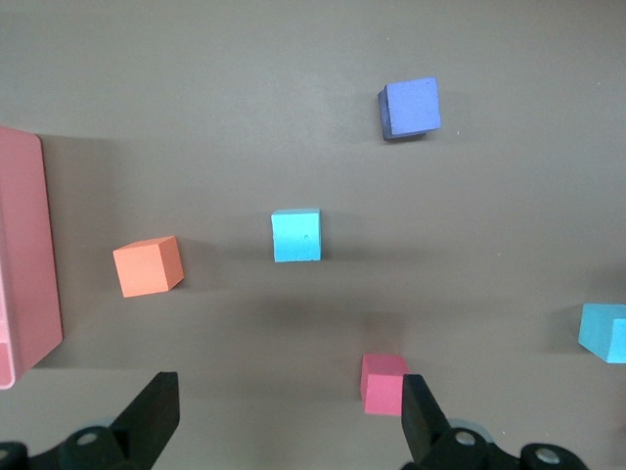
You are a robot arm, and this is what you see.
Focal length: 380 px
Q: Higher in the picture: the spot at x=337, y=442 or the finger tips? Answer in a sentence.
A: In the picture, the finger tips appear higher than the spot at x=337, y=442.
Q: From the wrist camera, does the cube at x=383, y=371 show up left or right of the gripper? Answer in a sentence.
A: To bring the tool in line with the cube at x=383, y=371, nudge it right.
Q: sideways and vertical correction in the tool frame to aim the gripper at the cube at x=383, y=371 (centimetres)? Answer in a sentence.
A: Aligning the claw with the cube at x=383, y=371 in the end effector's frame takes 10.2 cm to the right and 14.8 cm down.
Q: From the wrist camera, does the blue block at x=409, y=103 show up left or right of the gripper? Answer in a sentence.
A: To bring the tool in line with the blue block at x=409, y=103, nudge it right.
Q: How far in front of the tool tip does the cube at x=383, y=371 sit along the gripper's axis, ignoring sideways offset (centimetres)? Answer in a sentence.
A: The approach depth from the fingertips to the cube at x=383, y=371 is about 33.9 cm.
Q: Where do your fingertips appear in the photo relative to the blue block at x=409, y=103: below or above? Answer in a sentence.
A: In the photo, the fingertips are below the blue block at x=409, y=103.
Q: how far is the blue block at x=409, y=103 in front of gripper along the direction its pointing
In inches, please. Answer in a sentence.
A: The forward distance from the fingertips along the gripper's pointing direction to the blue block at x=409, y=103 is 11.6 in.
